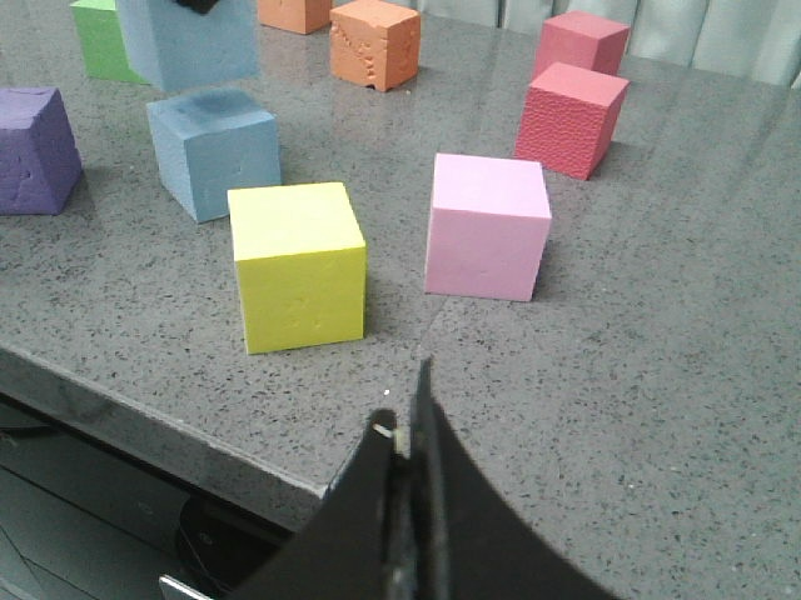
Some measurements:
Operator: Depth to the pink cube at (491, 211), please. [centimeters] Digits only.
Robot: 32.2
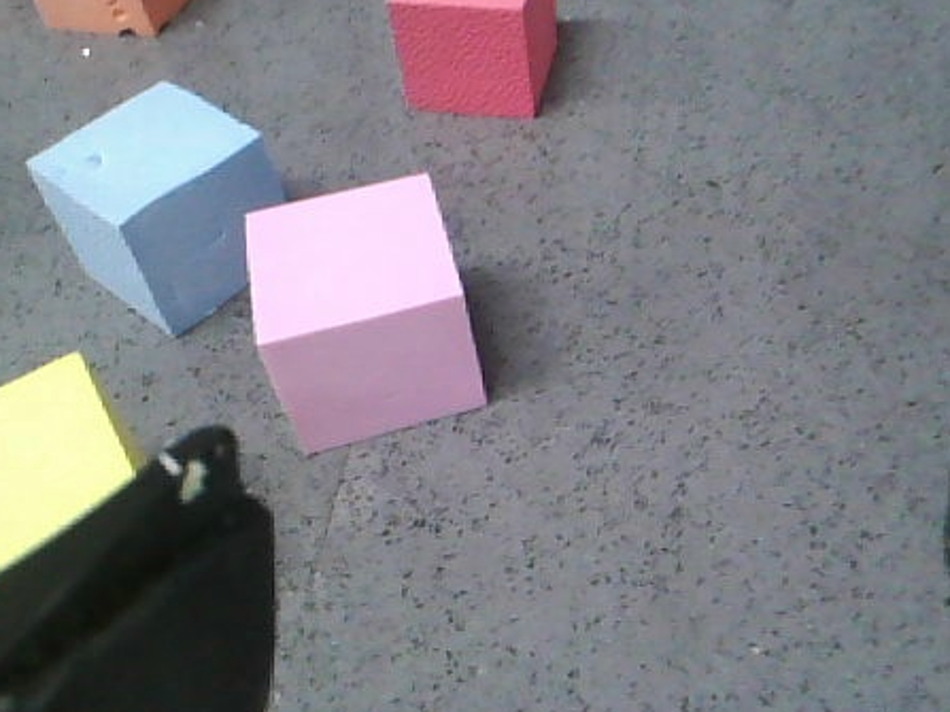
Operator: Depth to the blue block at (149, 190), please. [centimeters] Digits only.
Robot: 36.2
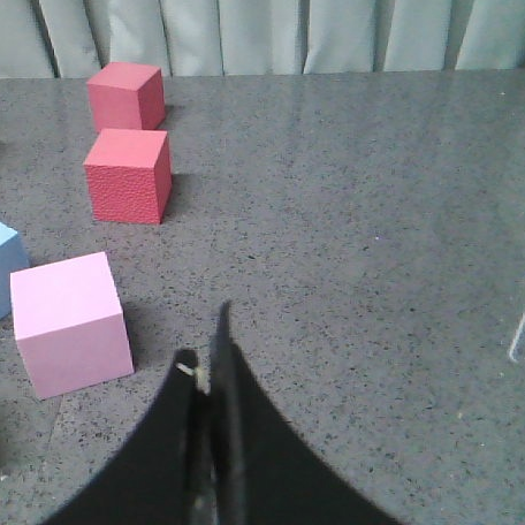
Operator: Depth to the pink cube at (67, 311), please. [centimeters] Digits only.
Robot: 34.0
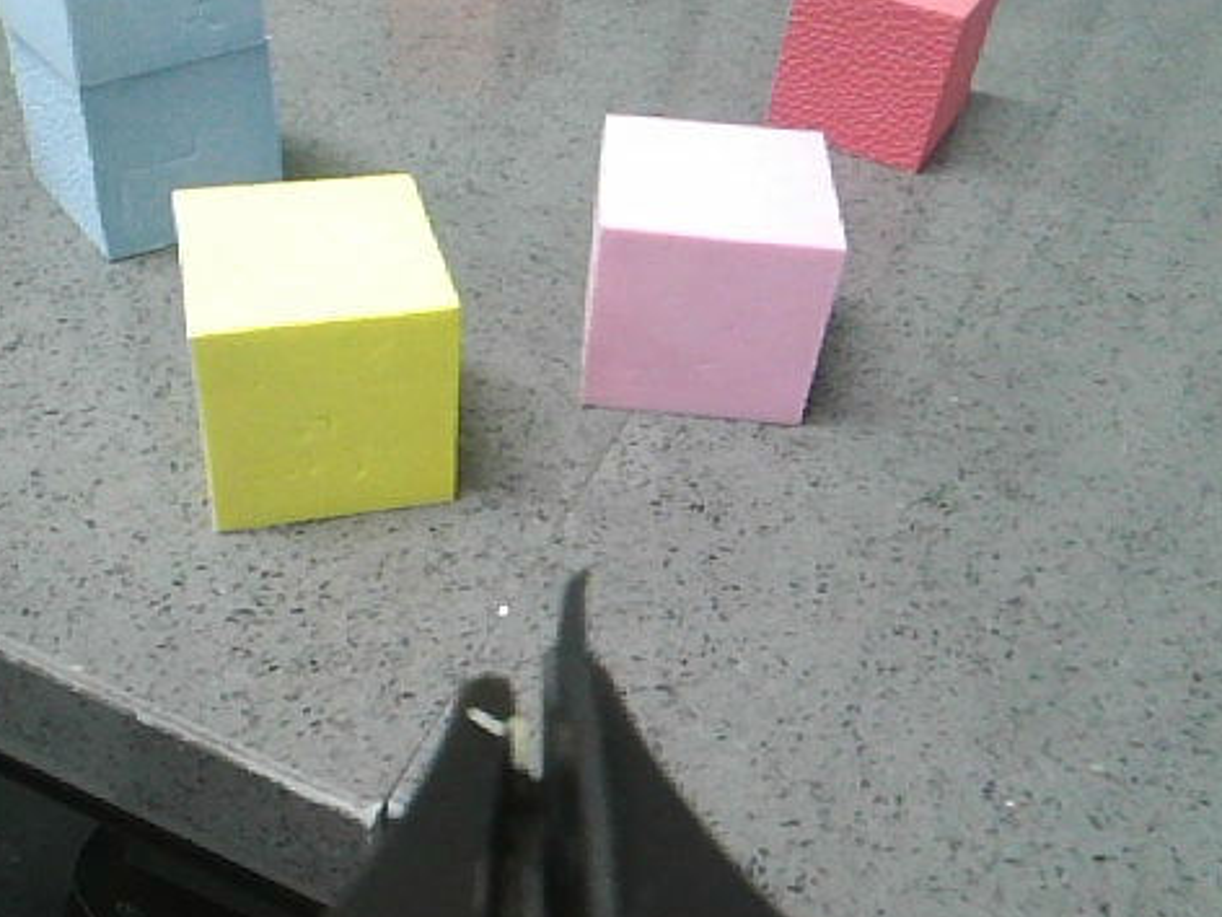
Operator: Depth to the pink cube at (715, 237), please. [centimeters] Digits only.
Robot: 32.0
